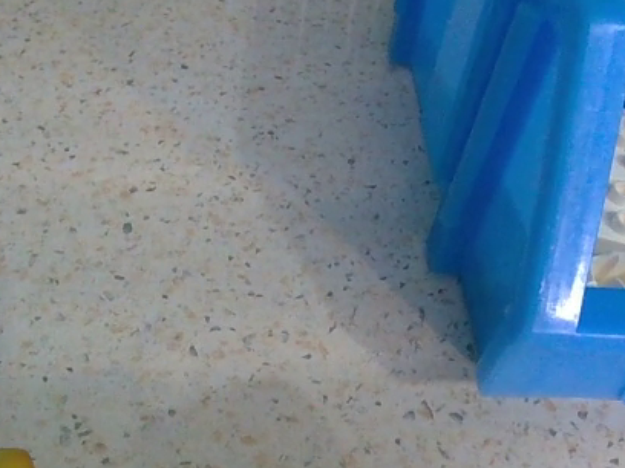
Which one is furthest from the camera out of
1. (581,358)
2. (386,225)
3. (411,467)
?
(386,225)

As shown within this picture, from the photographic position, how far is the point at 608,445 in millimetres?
176

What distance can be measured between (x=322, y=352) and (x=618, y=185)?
0.133m

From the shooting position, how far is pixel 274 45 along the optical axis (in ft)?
1.017

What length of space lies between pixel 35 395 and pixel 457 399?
0.125 meters

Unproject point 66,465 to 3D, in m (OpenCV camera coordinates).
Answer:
(-0.066, 0.062, 0.156)

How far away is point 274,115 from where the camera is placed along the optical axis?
0.884 feet

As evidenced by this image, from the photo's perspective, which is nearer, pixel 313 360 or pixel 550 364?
pixel 550 364

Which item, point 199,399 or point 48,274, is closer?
point 199,399

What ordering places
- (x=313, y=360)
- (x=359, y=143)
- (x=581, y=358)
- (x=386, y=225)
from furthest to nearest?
(x=359, y=143)
(x=386, y=225)
(x=313, y=360)
(x=581, y=358)

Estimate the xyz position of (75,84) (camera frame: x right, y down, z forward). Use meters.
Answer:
(-0.105, -0.066, 0.269)

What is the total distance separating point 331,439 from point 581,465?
0.075 metres

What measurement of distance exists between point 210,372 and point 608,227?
146 millimetres

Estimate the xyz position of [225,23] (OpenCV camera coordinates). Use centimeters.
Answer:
(-4.5, -11.0, 32.0)

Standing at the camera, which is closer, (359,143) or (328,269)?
(328,269)

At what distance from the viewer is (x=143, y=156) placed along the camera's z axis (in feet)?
0.793

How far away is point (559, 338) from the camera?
0.136m

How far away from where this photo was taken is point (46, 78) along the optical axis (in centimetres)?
27.0

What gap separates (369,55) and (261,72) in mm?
60

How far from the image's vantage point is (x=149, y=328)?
188mm

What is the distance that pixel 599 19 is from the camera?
4.62 inches

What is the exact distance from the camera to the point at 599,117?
0.396 ft

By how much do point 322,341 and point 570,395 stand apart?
0.247ft
